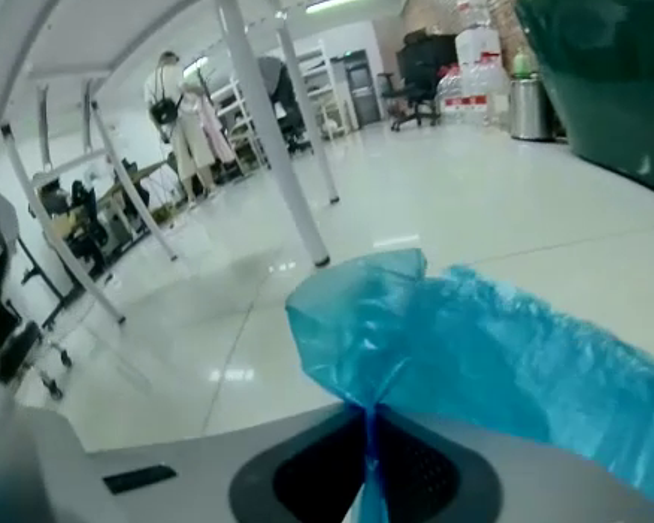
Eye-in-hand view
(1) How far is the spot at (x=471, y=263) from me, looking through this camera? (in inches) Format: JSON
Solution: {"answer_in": 10.7}
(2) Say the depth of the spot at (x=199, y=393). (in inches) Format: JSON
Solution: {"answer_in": 10.3}
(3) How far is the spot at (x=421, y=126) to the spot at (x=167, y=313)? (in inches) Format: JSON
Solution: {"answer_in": 103.9}
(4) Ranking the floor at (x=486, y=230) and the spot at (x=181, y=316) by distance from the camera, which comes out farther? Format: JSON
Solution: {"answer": "spot at (x=181, y=316)"}
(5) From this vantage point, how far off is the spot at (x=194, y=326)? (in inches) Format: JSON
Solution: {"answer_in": 15.7}
